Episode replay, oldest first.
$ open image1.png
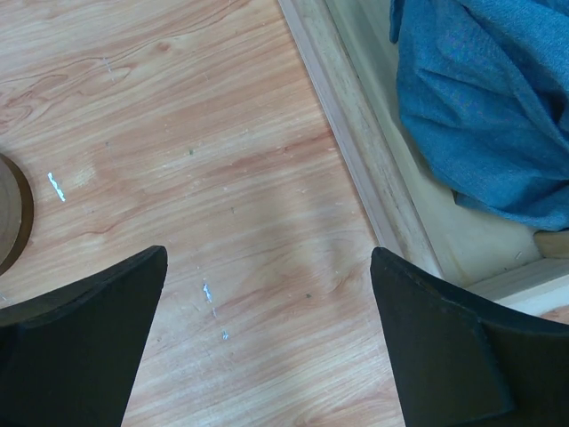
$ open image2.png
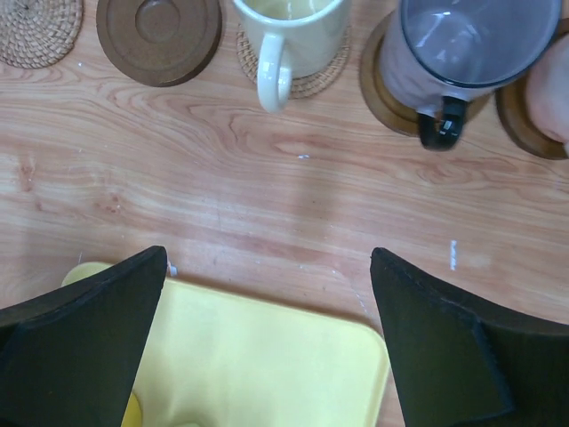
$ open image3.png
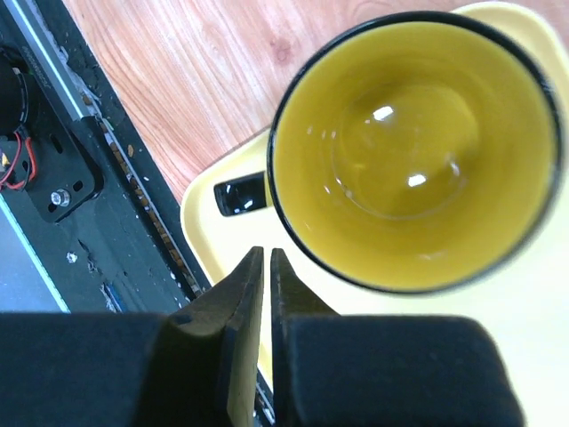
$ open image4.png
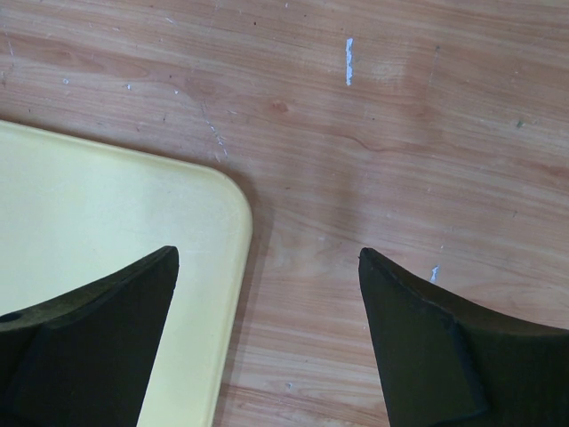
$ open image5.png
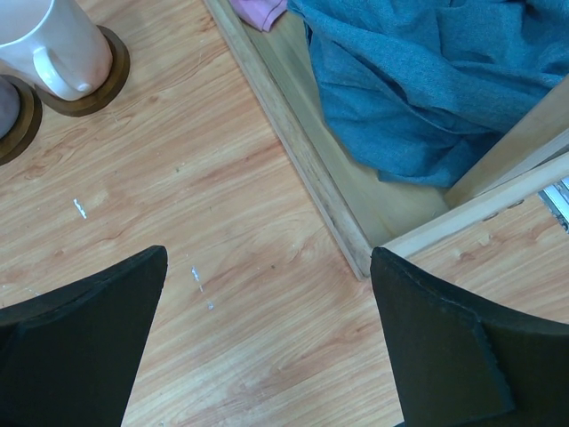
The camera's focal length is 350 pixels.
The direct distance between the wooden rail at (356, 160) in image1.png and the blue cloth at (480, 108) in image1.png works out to 7.2 cm.
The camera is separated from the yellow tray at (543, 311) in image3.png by 18.0 cm.
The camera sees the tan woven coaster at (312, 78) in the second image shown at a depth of 29.2 cm.
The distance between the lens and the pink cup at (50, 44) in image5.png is 29.7 cm.
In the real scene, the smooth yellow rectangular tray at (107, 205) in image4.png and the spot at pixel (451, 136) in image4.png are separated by 21.8 cm, point to point.
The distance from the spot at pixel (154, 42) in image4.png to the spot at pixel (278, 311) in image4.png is 18.5 cm.
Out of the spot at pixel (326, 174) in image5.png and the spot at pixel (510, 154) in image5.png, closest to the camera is the spot at pixel (510, 154) in image5.png.
